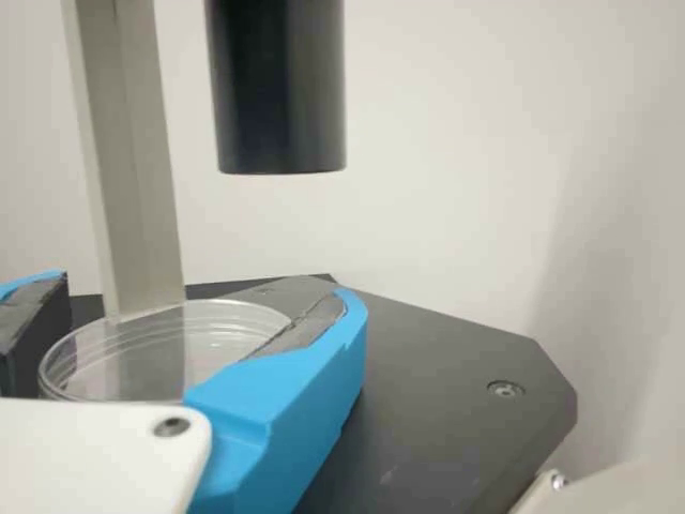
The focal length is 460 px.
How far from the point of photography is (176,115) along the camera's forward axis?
0.728 metres

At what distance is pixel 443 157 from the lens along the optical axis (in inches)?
26.77

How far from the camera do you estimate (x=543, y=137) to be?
1.939ft

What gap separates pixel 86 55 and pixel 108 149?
45 mm

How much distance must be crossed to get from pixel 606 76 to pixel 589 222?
6.65 inches

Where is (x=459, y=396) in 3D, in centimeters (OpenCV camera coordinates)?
(4.1, 4.6, 15.7)

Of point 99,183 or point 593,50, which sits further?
point 593,50

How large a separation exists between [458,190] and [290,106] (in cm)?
56.9

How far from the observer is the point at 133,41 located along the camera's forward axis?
240 millimetres

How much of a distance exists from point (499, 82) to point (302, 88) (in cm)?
54.6

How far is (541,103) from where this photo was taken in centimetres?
58.7

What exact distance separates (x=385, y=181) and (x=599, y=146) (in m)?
0.303

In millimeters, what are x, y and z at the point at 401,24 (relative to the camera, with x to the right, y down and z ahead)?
(92, -337, 677)

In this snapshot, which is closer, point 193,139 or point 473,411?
point 473,411

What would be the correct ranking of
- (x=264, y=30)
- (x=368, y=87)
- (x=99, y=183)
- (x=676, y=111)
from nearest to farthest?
(x=264, y=30)
(x=99, y=183)
(x=676, y=111)
(x=368, y=87)

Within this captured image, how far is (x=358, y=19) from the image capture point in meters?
0.722

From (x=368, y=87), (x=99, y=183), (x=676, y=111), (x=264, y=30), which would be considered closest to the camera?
(x=264, y=30)

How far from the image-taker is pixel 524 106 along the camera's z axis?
1.962 feet

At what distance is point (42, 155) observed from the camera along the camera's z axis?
0.724 metres

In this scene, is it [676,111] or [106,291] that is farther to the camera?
[676,111]

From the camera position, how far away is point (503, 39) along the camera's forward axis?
0.592 m

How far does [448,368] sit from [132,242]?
0.178 m

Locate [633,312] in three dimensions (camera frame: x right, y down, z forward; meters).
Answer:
(0.356, 0.066, 0.569)
